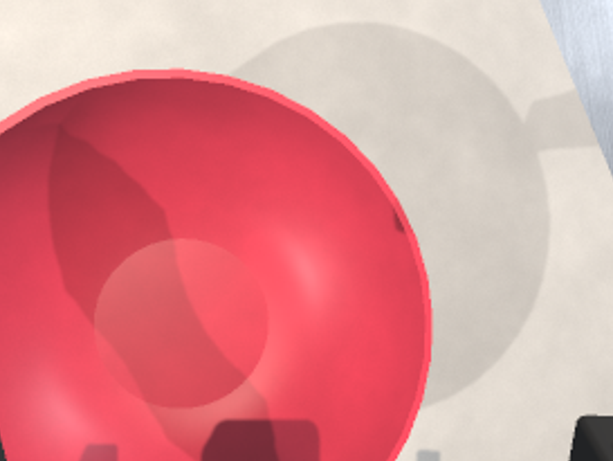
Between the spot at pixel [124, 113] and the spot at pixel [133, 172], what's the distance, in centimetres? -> They're about 2.9 cm apart.
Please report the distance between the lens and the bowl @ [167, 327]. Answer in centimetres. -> Somewhere near 26.3 cm.
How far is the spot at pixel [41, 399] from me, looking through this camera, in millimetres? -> That's 239 mm.
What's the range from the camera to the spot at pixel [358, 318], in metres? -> Estimated at 0.260 m.
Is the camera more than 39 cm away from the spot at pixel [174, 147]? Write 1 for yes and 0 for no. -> 0
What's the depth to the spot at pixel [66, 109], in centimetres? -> 21.4 cm, roughly.
